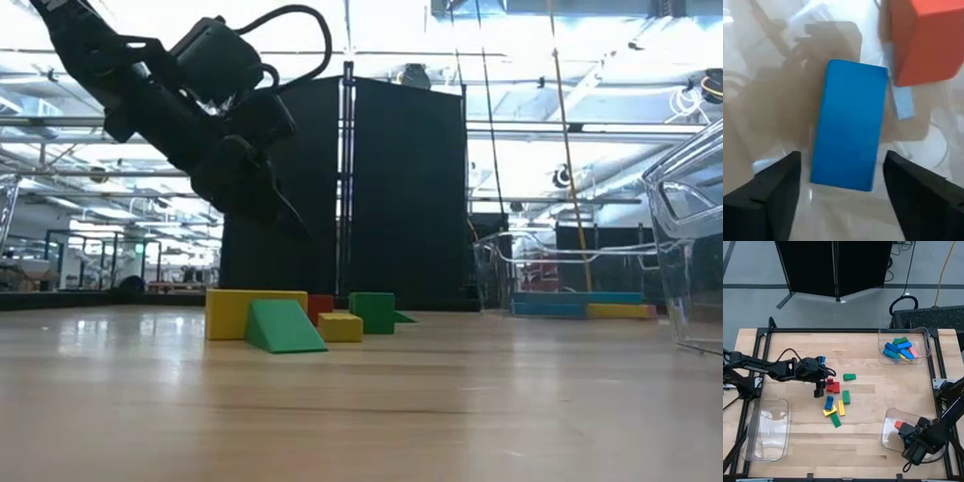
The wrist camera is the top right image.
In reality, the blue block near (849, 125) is 2.9 cm wide.
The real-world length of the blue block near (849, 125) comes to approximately 5.7 cm.
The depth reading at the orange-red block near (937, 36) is 7.9 cm.
